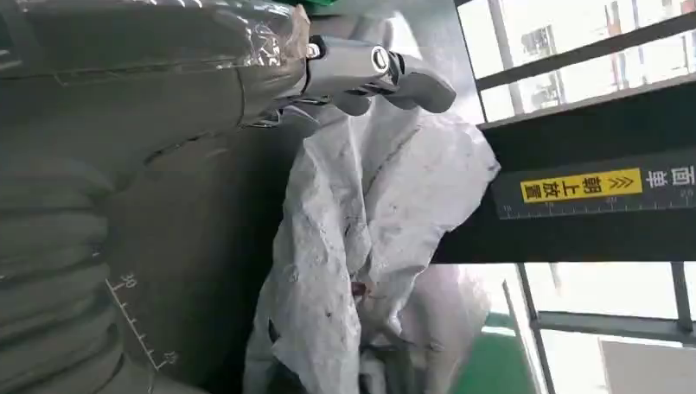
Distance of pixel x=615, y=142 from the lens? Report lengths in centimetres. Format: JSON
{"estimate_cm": 28.4}
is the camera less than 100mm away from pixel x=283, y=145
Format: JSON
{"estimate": false}
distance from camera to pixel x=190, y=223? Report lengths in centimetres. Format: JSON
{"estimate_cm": 21.0}
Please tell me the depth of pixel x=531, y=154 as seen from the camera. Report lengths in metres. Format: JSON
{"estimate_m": 0.325}
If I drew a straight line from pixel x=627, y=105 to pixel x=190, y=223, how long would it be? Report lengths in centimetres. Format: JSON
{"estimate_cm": 31.9}
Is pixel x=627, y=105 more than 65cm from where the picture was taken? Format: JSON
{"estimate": false}
